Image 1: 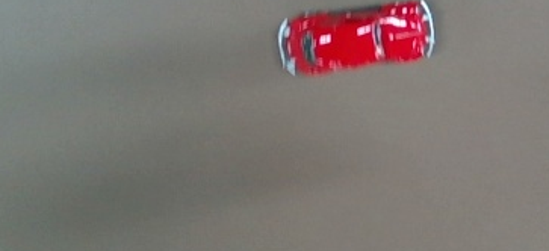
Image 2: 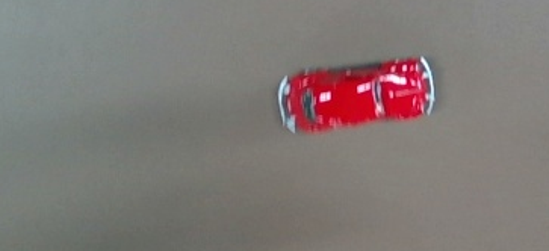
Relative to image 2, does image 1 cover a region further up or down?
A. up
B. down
B
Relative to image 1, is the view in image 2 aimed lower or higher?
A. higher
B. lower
A
